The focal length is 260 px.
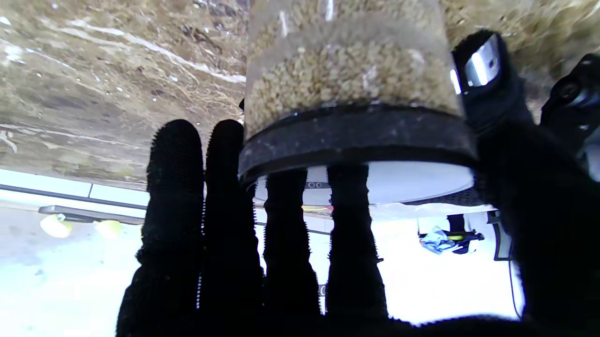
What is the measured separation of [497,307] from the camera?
1.80m

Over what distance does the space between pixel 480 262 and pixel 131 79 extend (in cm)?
242.0

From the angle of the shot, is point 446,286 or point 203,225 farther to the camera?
point 446,286

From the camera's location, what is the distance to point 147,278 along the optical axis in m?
0.08

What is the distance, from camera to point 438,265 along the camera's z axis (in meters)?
1.93

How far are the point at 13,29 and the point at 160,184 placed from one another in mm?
148

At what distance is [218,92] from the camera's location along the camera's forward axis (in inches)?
7.71

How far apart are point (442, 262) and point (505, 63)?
2.26m

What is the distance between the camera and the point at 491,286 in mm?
1836

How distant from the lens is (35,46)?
14.9 cm

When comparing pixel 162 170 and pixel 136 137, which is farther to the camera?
pixel 136 137

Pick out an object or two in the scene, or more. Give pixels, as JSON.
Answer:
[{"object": "black lid", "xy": [356, 131]}]

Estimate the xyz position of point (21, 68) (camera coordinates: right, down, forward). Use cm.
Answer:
(-17.9, -6.6, 16.6)

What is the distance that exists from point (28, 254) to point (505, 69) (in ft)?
2.13

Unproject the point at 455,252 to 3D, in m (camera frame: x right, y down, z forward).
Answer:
(1.259, 0.649, 1.947)

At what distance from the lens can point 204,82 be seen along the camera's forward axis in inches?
7.27

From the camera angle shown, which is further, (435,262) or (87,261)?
(435,262)

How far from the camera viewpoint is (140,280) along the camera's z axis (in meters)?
0.08
